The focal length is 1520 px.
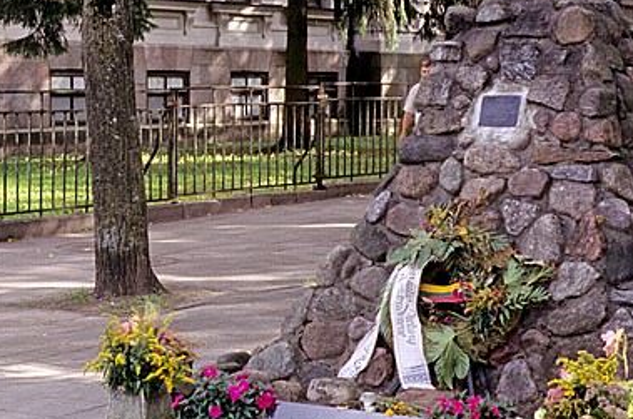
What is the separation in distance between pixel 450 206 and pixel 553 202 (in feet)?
2.00

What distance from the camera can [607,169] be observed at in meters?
8.36

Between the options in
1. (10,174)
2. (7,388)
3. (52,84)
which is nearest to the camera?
(7,388)

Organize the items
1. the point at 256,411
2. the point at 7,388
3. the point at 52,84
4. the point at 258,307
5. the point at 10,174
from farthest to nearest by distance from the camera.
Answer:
the point at 52,84, the point at 10,174, the point at 258,307, the point at 7,388, the point at 256,411

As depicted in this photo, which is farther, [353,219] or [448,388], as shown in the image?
[353,219]

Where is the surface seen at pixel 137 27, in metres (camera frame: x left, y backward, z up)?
(3.08, -26.27, 3.14)

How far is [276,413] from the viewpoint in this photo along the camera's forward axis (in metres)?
7.85

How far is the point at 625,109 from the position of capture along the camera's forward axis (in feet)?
28.3

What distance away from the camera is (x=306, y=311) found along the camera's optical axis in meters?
9.02

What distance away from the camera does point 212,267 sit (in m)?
16.1

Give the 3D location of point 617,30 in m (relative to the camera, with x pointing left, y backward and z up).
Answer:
(-1.79, -8.94, 1.06)

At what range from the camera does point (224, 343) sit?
11534 mm

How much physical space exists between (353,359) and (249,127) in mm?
14565

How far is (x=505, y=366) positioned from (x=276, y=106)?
14805mm

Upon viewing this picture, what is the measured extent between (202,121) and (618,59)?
1363cm

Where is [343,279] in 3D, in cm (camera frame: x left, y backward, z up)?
(-16, -901, -42)

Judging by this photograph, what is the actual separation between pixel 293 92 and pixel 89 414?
20355 mm

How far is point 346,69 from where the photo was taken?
3881 centimetres

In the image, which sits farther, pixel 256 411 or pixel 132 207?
pixel 132 207

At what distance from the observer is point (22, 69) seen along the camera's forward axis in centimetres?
3048

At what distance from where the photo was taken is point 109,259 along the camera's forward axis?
13.6m

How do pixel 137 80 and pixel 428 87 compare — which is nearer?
pixel 428 87

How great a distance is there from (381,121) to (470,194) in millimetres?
16338
